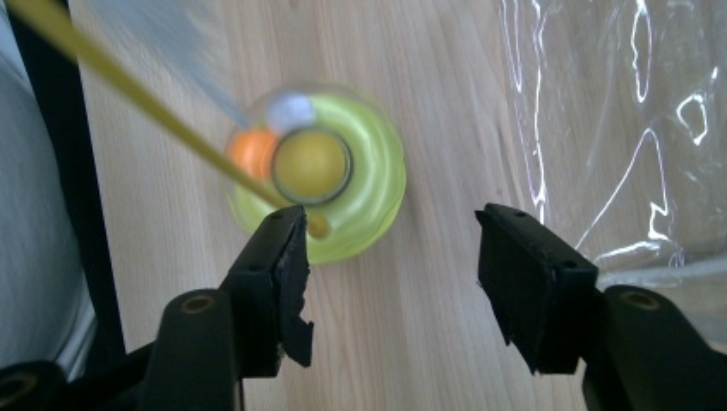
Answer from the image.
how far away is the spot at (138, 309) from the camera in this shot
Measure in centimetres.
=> 21 cm.
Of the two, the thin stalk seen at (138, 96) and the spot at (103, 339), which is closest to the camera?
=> The thin stalk seen at (138, 96).
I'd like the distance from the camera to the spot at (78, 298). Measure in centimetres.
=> 25 cm.
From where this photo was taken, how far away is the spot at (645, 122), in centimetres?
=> 25 cm.
